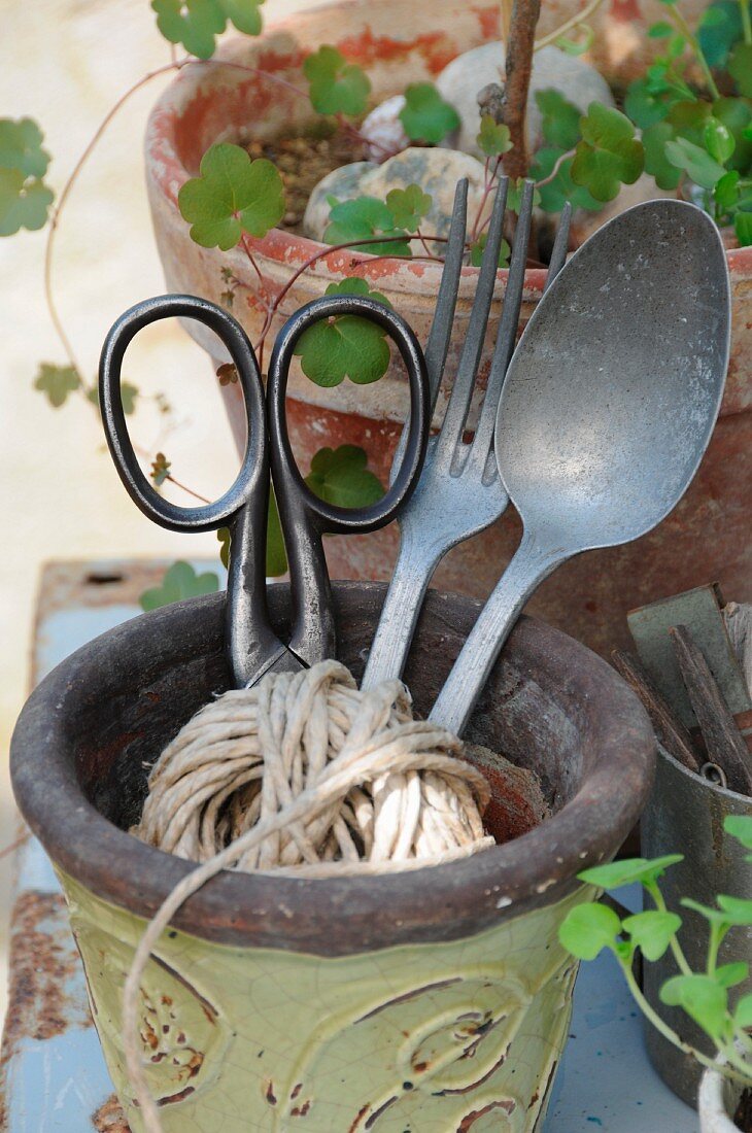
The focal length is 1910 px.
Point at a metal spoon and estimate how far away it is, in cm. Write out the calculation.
Position in the image: (603, 409)
Edge pixels: (457, 731), (693, 205)
Apparent size = sqrt((693 - 457)**2 + (731 - 205)**2) = 577 px
Physical size ~ 12.0 cm
Distance from the camera = focal length * physical size / apparent size = 1910 * 12.0 / 577 = 39.7 cm
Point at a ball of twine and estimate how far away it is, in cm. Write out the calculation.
Position in the image: (327, 766)
Edge pixels: (149, 777), (486, 786)
Apparent size = sqrt((486 - 149)**2 + (786 - 777)**2) = 337 px
Physical size ~ 6.2 cm
Distance from the camera = focal length * physical size / apparent size = 1910 * 6.2 / 337 = 35.1 cm
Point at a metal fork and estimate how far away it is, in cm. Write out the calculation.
Position in the image: (447, 459)
Edge pixels: (394, 677), (524, 182)
Apparent size = sqrt((524 - 394)**2 + (677 - 182)**2) = 512 px
Physical size ~ 10.9 cm
Distance from the camera = focal length * physical size / apparent size = 1910 * 10.9 / 512 = 40.7 cm
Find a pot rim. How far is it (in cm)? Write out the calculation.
Position in the image: (350, 895)
Edge pixels: (14, 791), (640, 809)
Apparent size = sqrt((640 - 14)**2 + (809 - 791)**2) = 626 px
Physical size ~ 10.8 cm
Distance from the camera = focal length * physical size / apparent size = 1910 * 10.8 / 626 = 33.0 cm
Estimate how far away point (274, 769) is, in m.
0.347
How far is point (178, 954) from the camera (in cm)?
32.9
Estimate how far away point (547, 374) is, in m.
0.407
